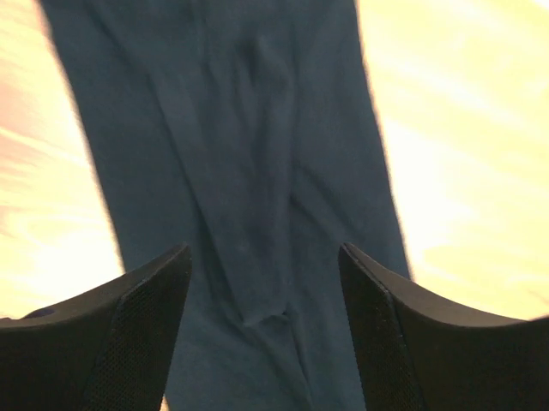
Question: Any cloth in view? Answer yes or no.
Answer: Yes.

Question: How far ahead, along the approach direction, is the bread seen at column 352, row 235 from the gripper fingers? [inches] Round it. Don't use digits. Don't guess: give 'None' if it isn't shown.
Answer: None

